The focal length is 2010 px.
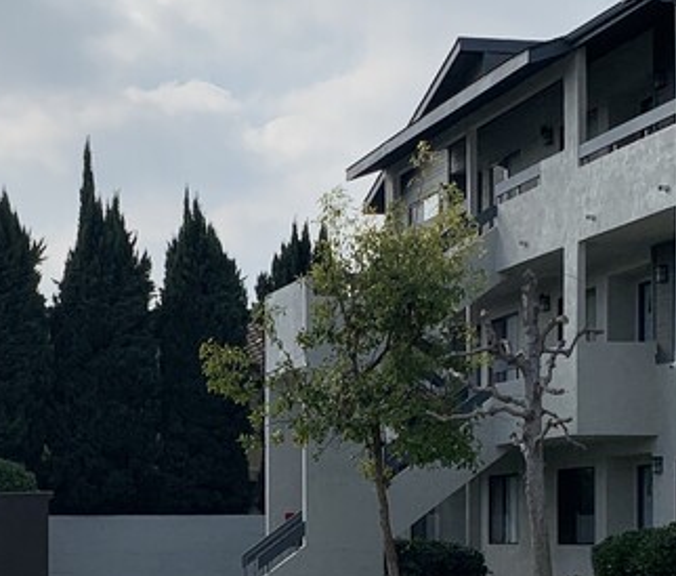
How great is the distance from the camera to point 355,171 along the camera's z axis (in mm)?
45701

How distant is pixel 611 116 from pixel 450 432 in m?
7.66

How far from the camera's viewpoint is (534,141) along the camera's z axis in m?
39.2

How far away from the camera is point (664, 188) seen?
3056 cm

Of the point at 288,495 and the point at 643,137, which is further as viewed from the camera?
the point at 288,495

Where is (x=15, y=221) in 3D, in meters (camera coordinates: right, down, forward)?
(-8.35, -1.71, 51.76)

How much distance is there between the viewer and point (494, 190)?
39.6 metres

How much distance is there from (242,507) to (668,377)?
20.5m

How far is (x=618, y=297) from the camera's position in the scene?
35563mm

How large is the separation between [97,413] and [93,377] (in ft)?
3.09

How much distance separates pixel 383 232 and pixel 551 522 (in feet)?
27.6

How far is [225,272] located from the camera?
53.2m

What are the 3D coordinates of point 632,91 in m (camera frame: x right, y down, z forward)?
(5.15, -3.44, 35.47)

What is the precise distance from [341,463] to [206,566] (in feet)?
44.6

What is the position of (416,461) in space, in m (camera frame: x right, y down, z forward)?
(1.21, 2.67, 31.27)

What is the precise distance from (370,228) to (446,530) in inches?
503

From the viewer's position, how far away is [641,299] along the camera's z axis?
35.2 meters

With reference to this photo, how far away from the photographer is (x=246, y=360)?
113 feet

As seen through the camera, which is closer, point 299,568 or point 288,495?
point 299,568

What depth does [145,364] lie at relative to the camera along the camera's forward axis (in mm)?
50978
